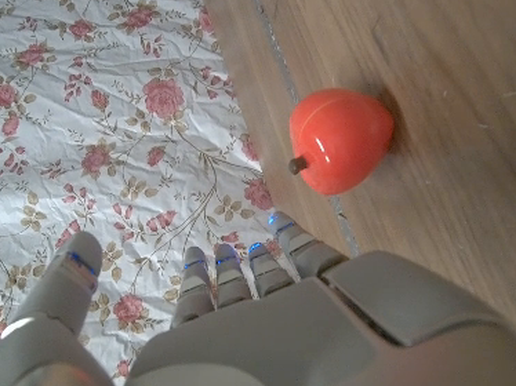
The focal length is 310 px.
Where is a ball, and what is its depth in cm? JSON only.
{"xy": [341, 138], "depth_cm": 16.7}
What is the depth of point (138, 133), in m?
0.61
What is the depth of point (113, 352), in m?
0.48
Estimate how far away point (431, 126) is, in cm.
15.6
